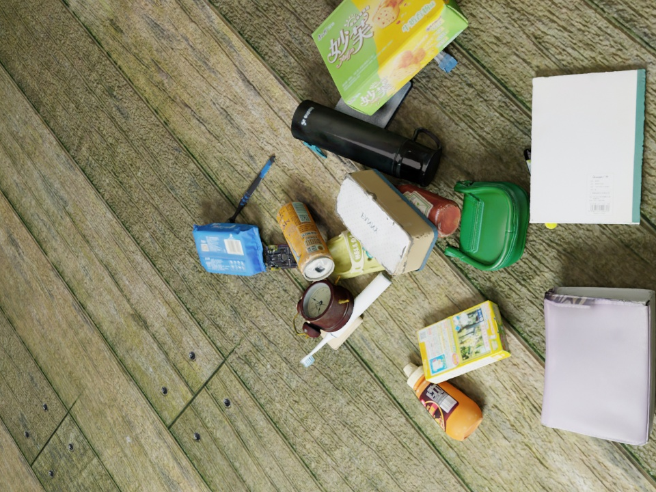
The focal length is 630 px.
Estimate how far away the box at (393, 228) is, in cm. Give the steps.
Endpoints: (342, 180), (425, 263)
Real size ≈ 17.4 cm
Size in pixels = √((425 − 342)² + (263 − 180)²) = 117 px
Distance = focal length × real size / size in pixels = 630 × 17.4 / 117 = 93.7 cm
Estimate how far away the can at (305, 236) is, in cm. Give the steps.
Endpoints: (288, 202), (322, 279)
Real size ≈ 14.4 cm
Size in pixels = √((322 − 288)² + (279 − 202)²) = 84 px
Distance = focal length × real size / size in pixels = 630 × 14.4 / 84 = 108.0 cm
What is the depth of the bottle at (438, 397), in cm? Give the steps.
Endpoints: (406, 364), (473, 431)
Real size ≈ 15.4 cm
Size in pixels = √((473 − 406)² + (431 − 364)²) = 95 px
Distance = focal length × real size / size in pixels = 630 × 15.4 / 95 = 102.1 cm
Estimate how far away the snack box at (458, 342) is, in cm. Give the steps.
Endpoints: (420, 356), (503, 326)
Real size ≈ 13.7 cm
Size in pixels = √((503 − 420)² + (356 − 326)²) = 88 px
Distance = focal length × real size / size in pixels = 630 × 13.7 / 88 = 98.1 cm
